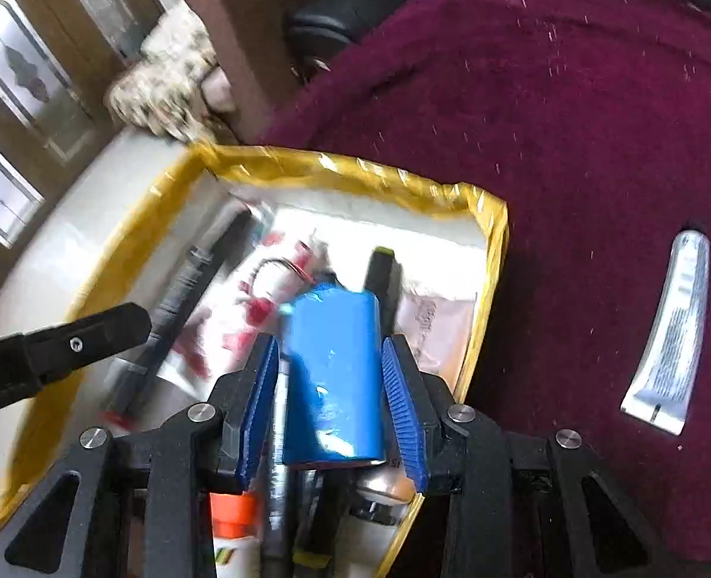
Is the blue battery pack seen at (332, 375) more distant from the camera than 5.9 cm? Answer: yes
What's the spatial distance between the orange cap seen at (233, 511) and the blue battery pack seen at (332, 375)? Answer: 7.5 cm
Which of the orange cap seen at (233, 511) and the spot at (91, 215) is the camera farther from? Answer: the spot at (91, 215)
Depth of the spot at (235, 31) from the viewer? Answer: 92.0 cm
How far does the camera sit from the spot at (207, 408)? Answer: 7.6 cm
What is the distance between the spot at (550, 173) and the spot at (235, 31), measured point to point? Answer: 116.2 cm
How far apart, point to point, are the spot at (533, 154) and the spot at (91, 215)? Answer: 237.2 cm
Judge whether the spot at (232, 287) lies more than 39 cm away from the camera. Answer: no
